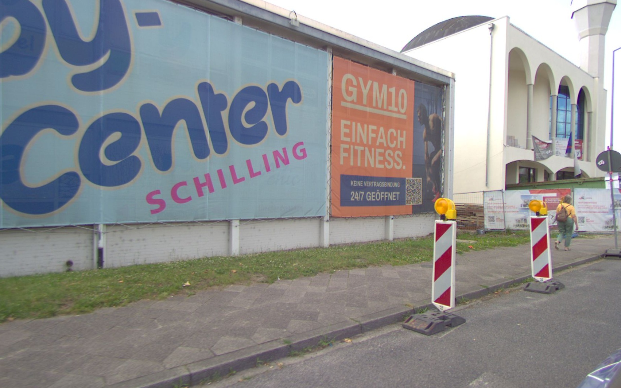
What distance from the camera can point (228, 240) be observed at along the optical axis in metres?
11.6

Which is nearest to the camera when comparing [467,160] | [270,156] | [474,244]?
[474,244]

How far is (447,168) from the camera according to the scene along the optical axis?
18.1 meters

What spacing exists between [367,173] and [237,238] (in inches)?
243

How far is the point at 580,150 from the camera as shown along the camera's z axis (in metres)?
32.3

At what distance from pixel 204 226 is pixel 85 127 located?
4.04 meters

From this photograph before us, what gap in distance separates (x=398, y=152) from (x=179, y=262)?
33.6ft

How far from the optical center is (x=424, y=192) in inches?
680

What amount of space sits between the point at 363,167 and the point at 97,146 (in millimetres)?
9415

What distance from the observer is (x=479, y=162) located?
22.7 m

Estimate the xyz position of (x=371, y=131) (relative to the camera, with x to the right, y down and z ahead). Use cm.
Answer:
(255, -251, 1503)

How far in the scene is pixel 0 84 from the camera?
7.87m

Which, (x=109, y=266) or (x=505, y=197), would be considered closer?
(x=109, y=266)

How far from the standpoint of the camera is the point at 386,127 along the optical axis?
51.1 ft

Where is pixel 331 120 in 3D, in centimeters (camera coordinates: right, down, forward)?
(79, -268, 1375)

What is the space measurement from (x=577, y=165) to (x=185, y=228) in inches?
1272

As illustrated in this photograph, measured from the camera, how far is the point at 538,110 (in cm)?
2888

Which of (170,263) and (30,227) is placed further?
(170,263)

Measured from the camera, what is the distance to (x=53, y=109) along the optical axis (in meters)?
8.47

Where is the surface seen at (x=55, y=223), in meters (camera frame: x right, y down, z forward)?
(-6.03, 0.68, 8.54)

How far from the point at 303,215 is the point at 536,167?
81.9 feet

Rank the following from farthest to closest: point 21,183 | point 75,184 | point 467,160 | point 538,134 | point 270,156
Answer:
1. point 538,134
2. point 467,160
3. point 270,156
4. point 75,184
5. point 21,183
